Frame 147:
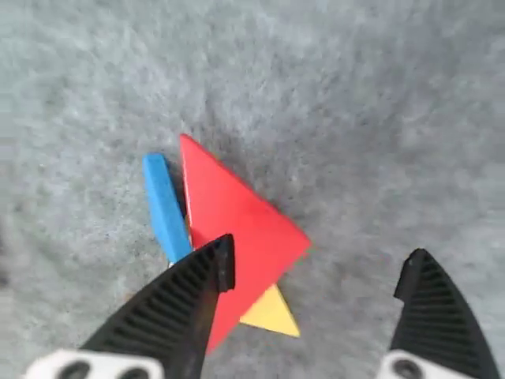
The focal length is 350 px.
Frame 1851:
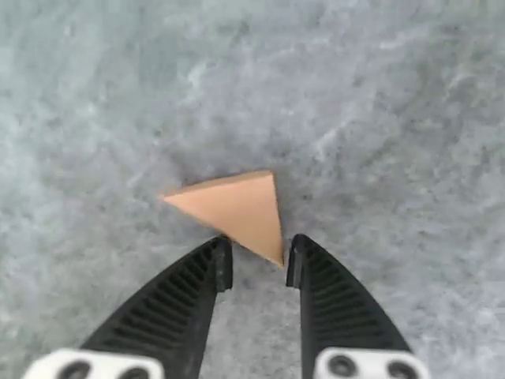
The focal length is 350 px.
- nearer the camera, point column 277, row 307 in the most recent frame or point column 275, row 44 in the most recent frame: Point column 275, row 44 in the most recent frame.
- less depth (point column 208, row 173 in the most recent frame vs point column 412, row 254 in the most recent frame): Point column 208, row 173 in the most recent frame.
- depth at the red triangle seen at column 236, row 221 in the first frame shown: 15.3 cm.
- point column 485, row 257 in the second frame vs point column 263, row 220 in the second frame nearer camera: Point column 263, row 220 in the second frame.
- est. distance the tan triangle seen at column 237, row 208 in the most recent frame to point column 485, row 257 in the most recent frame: 10.4 cm.
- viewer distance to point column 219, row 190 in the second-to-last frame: 14.9 cm.
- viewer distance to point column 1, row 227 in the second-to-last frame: 15.3 cm.
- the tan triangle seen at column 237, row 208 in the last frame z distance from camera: 11.3 cm.
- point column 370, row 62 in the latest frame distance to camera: 11.0 cm.
